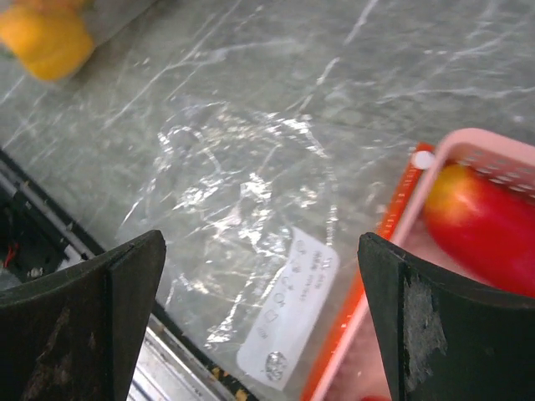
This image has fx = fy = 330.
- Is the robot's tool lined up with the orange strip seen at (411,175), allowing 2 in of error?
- no
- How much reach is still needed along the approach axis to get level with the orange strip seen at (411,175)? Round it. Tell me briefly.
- Looks like 5 in.
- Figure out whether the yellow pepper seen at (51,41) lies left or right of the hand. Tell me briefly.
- Left!
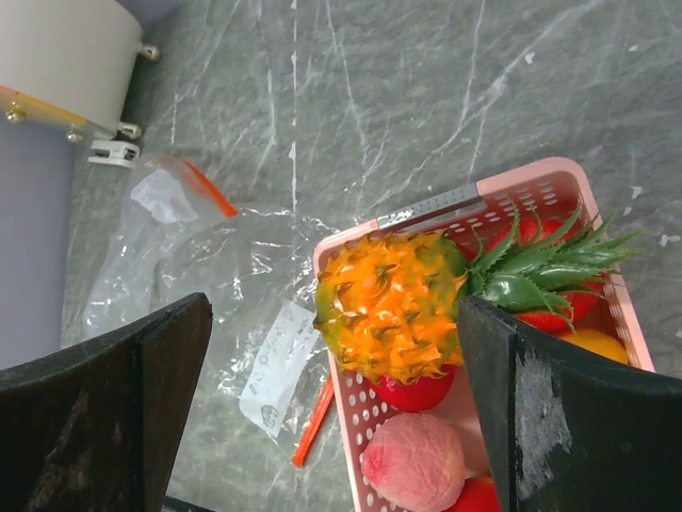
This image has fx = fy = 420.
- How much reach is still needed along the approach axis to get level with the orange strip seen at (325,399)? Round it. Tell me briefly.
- Looks like 3 in.
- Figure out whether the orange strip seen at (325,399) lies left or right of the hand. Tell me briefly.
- Left!
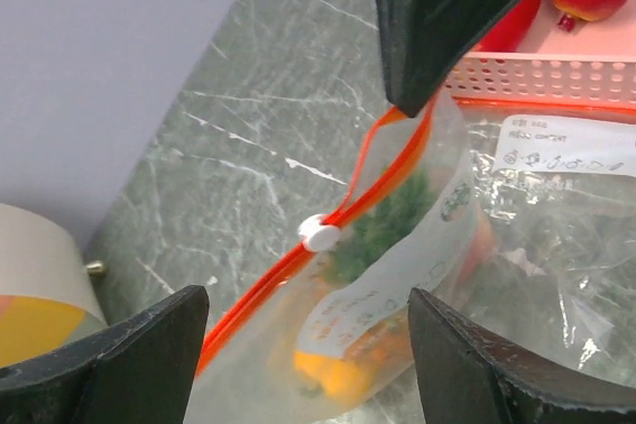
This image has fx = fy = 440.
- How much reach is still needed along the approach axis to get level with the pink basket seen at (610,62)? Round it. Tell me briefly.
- Looks like 9 in.
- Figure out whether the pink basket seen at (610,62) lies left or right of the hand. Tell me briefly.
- Right!
